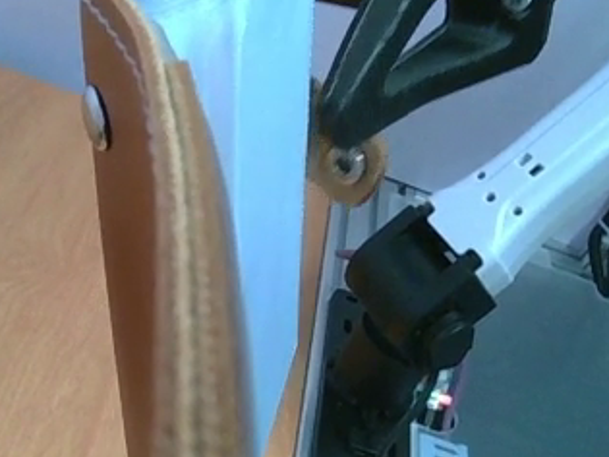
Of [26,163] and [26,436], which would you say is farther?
[26,163]

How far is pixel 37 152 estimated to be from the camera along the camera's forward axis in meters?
0.65

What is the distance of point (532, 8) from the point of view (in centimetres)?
19.3

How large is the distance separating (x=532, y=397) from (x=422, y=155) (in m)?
0.29

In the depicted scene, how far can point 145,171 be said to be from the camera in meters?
0.07

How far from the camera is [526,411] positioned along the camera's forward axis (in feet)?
2.05

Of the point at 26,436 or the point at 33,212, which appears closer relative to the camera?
the point at 26,436

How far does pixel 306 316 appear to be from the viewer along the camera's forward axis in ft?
2.03

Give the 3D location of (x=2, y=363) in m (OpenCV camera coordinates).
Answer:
(-0.198, 0.087, 0.472)

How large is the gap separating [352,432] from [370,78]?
1.321ft

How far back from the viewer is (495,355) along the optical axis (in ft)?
2.18

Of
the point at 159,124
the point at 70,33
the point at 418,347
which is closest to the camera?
the point at 159,124

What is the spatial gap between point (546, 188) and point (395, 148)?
36.1 cm

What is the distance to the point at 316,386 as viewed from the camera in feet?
1.84

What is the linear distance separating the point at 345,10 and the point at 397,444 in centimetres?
39.6

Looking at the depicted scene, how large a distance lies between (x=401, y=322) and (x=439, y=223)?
66mm

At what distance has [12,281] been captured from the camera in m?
0.53

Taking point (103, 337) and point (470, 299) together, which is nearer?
point (470, 299)

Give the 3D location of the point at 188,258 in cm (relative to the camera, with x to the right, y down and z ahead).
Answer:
(-1.0, 0.3, 6.5)

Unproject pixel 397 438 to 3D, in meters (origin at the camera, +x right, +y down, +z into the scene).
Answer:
(0.065, 0.148, 0.531)

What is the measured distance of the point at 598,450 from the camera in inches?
24.35

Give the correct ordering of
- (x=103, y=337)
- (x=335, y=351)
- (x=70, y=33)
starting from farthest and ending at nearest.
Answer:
(x=70, y=33) > (x=335, y=351) > (x=103, y=337)
